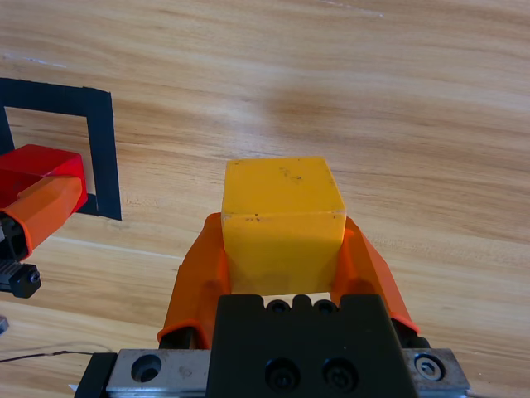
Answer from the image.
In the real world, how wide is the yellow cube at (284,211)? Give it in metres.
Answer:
0.042
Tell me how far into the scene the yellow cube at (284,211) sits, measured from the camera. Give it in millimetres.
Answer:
111
